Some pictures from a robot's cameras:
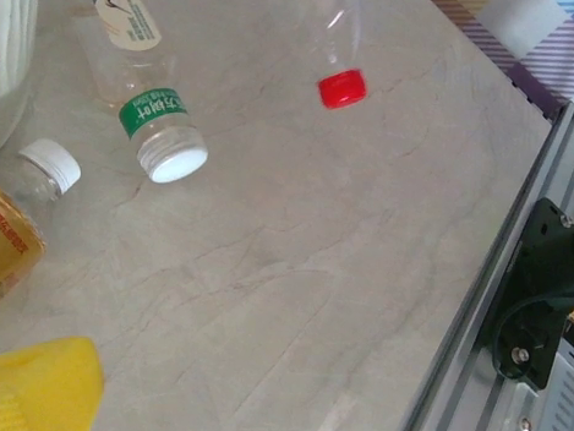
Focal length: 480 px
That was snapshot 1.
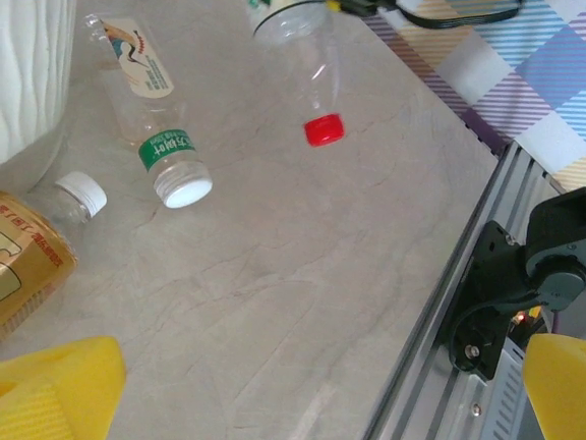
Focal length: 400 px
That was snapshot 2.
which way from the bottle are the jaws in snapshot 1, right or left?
Right
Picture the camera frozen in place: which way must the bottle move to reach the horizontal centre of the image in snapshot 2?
Right
